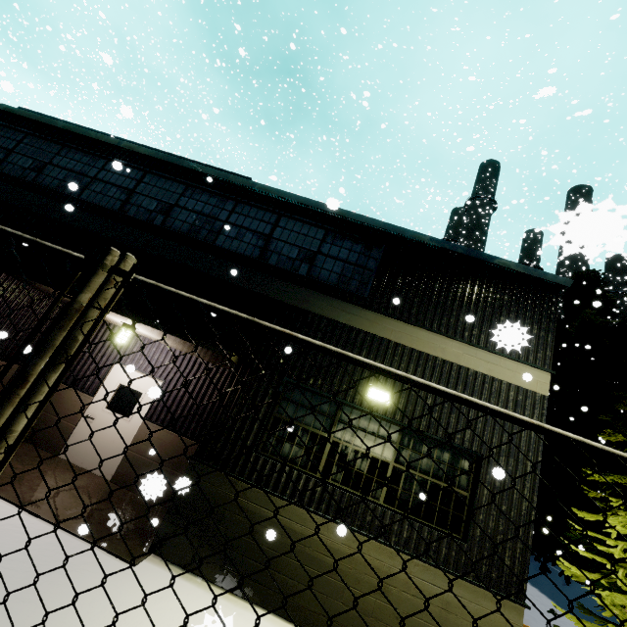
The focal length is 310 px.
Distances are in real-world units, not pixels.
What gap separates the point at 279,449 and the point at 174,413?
3495 millimetres

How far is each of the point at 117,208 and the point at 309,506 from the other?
26.8 feet

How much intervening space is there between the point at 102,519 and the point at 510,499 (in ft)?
23.9

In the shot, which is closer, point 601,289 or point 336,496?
point 336,496

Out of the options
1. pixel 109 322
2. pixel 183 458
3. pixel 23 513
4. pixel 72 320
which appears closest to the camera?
pixel 72 320

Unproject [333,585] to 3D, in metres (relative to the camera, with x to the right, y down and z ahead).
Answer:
(0.33, 4.42, 5.09)

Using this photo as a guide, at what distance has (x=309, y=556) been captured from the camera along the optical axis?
17.2 ft

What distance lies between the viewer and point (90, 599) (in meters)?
3.82

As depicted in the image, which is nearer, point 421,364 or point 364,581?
point 364,581

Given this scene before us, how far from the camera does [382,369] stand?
1.21m

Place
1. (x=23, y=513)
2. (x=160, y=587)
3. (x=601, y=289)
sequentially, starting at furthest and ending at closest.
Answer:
(x=601, y=289) > (x=23, y=513) > (x=160, y=587)

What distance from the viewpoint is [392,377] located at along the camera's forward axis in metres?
1.20

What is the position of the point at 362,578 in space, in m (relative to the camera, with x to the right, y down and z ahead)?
(0.81, 4.33, 5.12)

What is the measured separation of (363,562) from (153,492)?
4.78 m

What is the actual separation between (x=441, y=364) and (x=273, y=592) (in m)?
4.92

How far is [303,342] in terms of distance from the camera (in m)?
1.25

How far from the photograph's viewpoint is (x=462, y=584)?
5102 millimetres

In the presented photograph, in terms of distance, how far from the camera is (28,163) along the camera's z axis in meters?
8.49

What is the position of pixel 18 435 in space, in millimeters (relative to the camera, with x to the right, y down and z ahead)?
(-1065, 440, 1131)

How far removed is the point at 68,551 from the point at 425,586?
5476mm

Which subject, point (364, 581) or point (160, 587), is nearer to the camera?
point (160, 587)

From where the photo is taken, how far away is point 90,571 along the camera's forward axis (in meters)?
4.29

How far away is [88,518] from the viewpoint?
5492 mm
